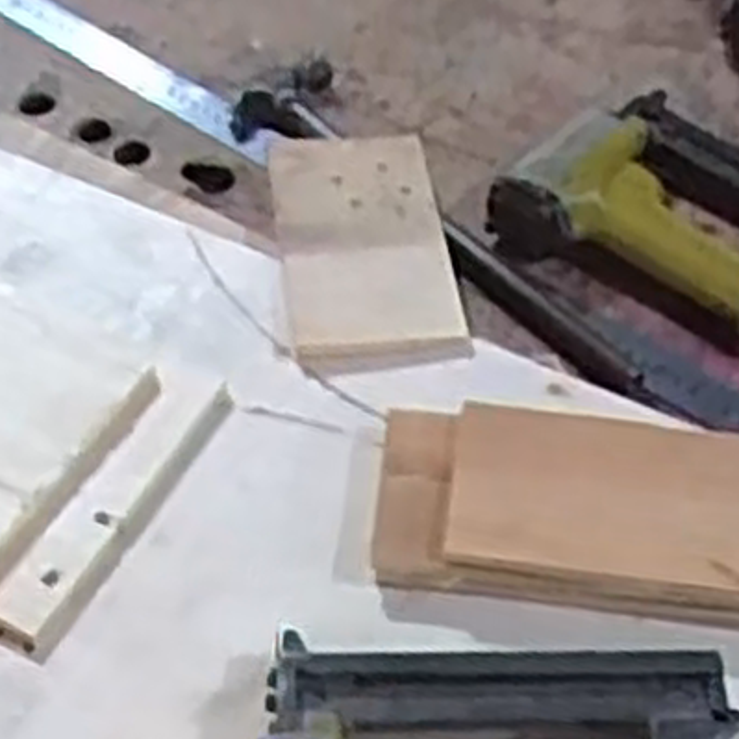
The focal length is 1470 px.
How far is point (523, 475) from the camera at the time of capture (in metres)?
0.674

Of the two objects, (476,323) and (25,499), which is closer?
(25,499)

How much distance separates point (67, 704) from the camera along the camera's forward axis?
632 millimetres

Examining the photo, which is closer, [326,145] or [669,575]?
[669,575]

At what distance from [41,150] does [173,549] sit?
0.309m

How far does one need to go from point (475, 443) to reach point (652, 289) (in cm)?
18.1

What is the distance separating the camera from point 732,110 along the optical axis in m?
0.915

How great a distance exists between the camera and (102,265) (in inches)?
31.15

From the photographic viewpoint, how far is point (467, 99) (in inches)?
36.53

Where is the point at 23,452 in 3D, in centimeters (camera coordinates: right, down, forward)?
(-16.6, 4.0, 69.6)

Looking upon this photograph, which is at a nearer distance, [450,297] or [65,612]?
[65,612]

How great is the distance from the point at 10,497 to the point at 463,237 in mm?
300

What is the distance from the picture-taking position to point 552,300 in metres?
0.818

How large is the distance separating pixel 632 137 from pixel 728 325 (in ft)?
0.399

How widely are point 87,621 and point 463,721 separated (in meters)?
0.176

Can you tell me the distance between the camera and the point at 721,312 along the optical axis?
806 millimetres

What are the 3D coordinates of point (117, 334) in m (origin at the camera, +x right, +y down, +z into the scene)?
(-0.132, -0.019, 0.765)

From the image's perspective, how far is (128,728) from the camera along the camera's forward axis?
62.3cm

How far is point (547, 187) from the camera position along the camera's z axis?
0.819 m

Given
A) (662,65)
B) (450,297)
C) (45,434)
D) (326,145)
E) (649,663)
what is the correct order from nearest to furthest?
1. (649,663)
2. (45,434)
3. (450,297)
4. (326,145)
5. (662,65)

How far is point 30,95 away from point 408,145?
9.62 inches

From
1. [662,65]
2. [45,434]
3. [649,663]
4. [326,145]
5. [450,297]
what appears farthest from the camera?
[662,65]

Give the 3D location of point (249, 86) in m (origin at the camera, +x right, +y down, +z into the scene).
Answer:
(-0.075, -0.175, 0.920)
